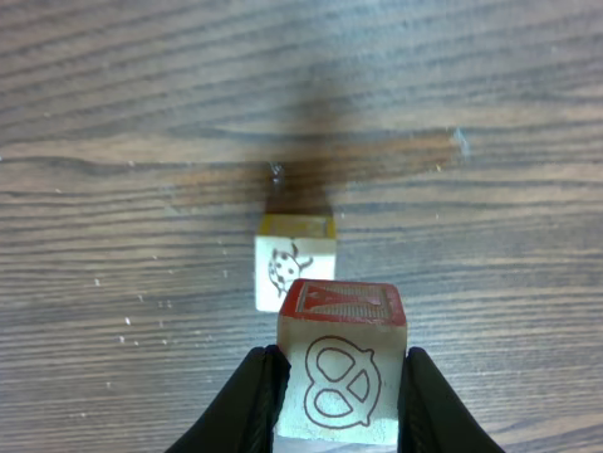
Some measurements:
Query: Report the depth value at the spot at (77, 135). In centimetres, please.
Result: The spot at (77, 135) sits about 17.3 cm away.
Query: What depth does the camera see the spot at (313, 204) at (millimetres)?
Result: That's 177 mm.
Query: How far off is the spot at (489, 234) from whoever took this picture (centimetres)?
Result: Around 17.7 cm.
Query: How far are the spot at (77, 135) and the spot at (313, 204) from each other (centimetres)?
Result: Close to 10.1 cm.
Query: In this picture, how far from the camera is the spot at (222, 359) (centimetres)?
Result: It's about 20.2 cm away.
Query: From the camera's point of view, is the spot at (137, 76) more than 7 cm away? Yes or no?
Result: yes
